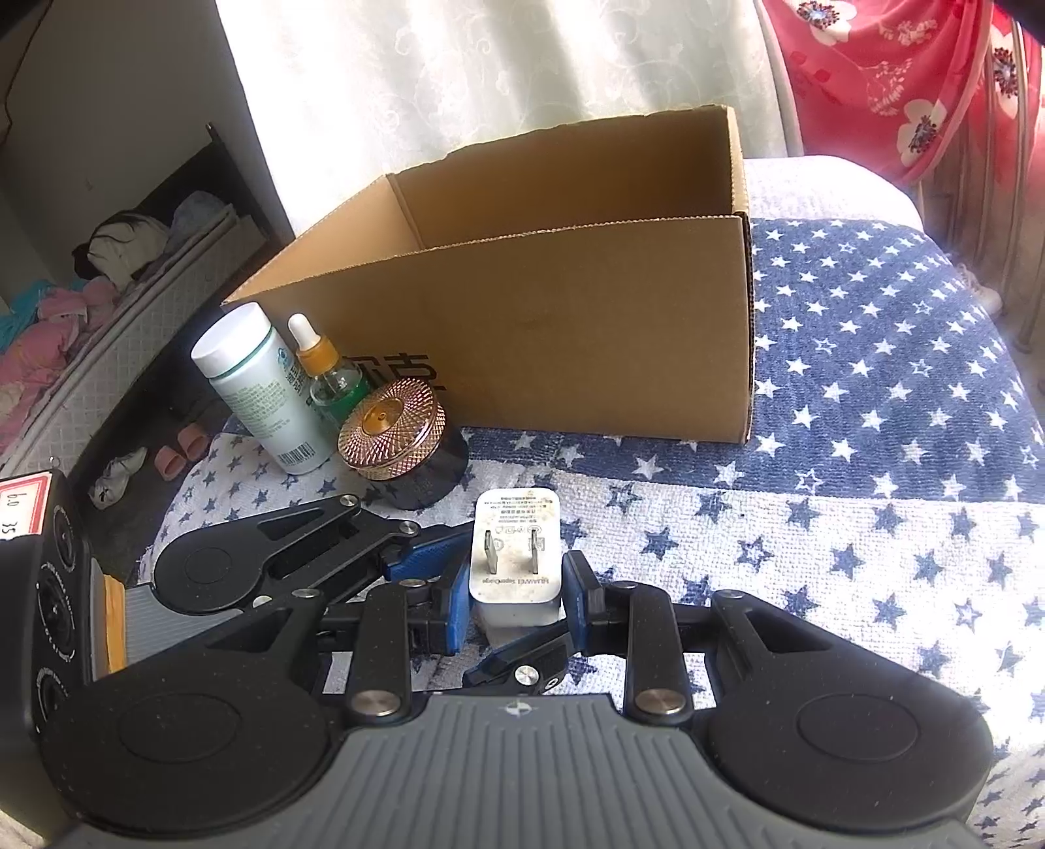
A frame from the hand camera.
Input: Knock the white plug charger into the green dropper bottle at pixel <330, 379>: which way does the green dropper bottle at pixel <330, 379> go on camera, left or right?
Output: Left
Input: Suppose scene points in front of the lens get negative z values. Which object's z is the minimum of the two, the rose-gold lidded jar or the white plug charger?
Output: The rose-gold lidded jar
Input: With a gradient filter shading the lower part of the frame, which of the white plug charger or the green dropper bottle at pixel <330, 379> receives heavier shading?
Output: The white plug charger
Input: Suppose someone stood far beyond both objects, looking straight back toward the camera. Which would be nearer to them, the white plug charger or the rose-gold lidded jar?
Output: The rose-gold lidded jar
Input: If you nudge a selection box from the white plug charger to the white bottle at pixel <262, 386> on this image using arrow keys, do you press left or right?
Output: Left
